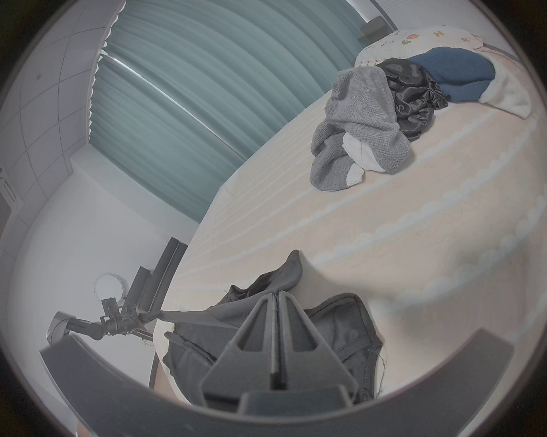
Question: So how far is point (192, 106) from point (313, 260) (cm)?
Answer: Approximately 169.8 centimeters.

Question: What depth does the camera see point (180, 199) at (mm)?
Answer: It's roughly 2065 millimeters from the lens.

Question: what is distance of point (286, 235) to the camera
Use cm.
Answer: Depth: 26.8 centimeters.

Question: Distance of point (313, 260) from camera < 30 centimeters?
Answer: yes

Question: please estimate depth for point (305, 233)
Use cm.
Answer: The camera is 23.6 centimeters from point (305, 233).

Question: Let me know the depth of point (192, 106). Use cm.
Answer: I'd estimate 111.7 centimeters.

